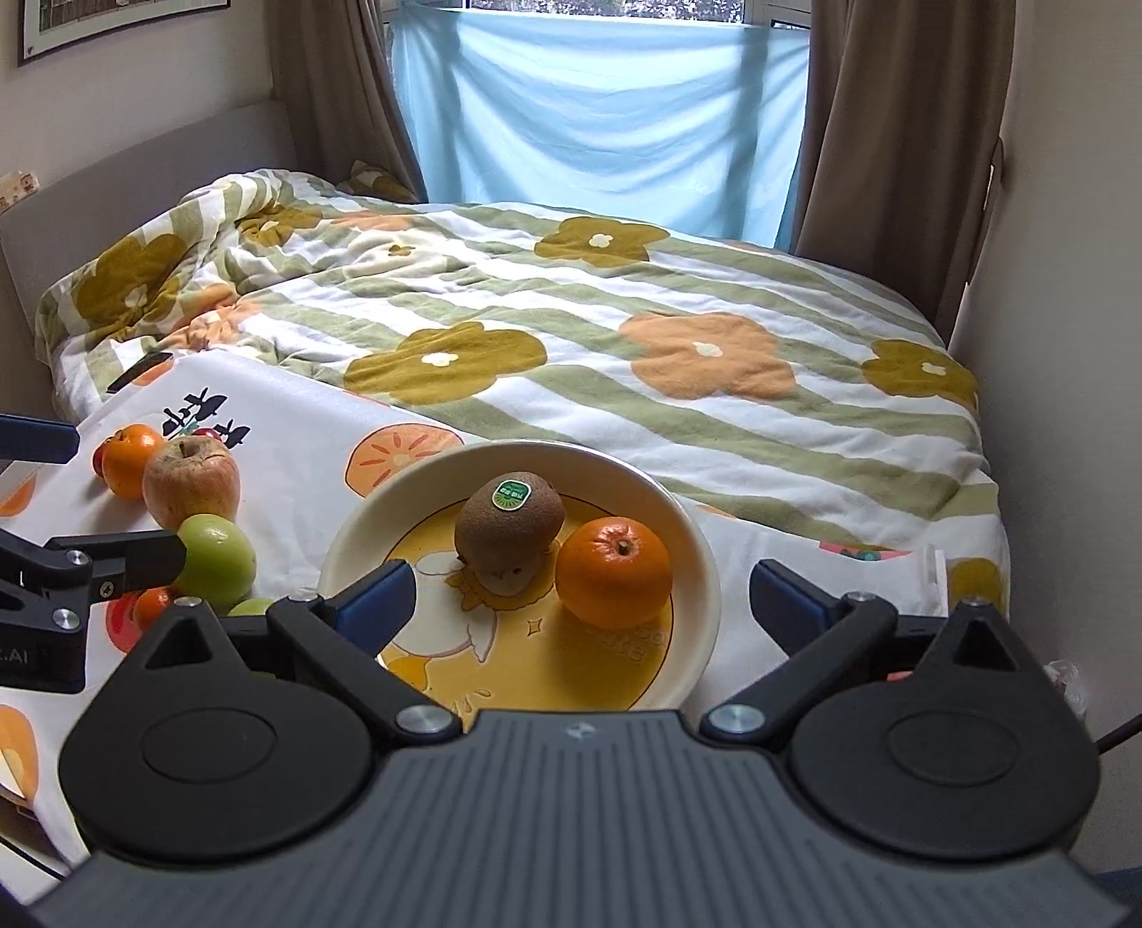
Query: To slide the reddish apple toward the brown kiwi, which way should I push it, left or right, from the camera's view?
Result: right
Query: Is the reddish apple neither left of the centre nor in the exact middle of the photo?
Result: no
